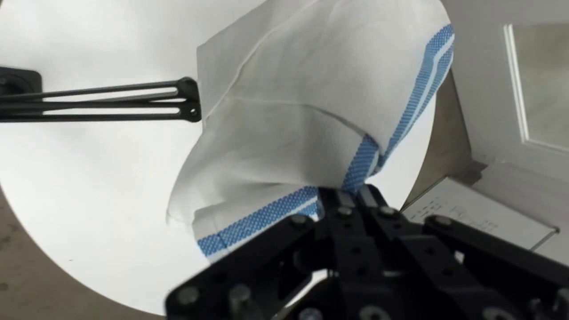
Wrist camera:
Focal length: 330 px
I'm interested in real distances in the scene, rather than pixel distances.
(1) dist pixel x=180, y=277 to pixel x=386, y=14? Use a full sentence.
Solution: In the real scene, pixel x=180, y=277 and pixel x=386, y=14 are separated by 70.8 centimeters, point to point.
(2) By what amount is the cloth at pixel x=284, y=111 deeper than pixel x=551, y=278? Use a full sentence.
Solution: The depth gap between pixel x=551, y=278 and the farther cloth at pixel x=284, y=111 is 7.6 centimeters.
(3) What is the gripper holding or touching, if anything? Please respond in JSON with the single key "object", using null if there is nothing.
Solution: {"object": "white cloth with blue stripes"}
(4) What's the range from the camera to the table at pixel x=89, y=178? Use a full sentence.
Solution: The estimated depth of the table at pixel x=89, y=178 from the camera is 59.7 centimeters.
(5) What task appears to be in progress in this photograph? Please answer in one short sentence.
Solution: The robot appears to be handling a cloth on a table, possibly to fold or move it.
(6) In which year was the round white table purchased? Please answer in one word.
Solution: Unknown
(7) Estimate, in the real 3D scene, the distance from the cloth at pixel x=284, y=111 to the table at pixel x=89, y=178. Use a full sentence.
Solution: Going straight from the cloth at pixel x=284, y=111 to the table at pixel x=89, y=178 covers 56.1 centimeters.
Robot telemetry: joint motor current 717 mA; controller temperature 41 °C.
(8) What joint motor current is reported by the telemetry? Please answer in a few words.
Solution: It is 717 mA.
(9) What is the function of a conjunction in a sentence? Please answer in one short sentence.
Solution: A conjunction joins words, phrases or clauses together.
